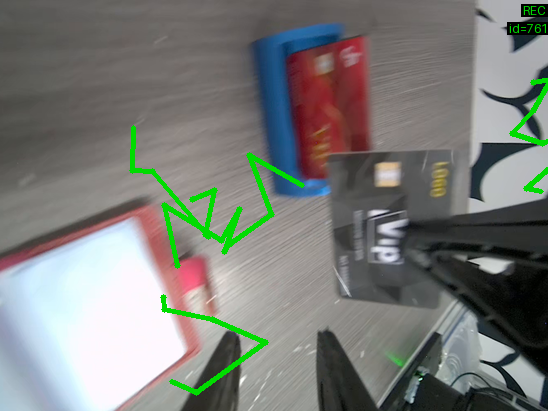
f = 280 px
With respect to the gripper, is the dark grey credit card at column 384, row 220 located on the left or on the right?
right

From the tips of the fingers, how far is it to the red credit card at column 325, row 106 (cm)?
14.3

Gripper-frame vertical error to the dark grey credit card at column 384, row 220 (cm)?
up: 2.3

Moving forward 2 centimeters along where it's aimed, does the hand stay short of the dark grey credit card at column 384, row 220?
yes

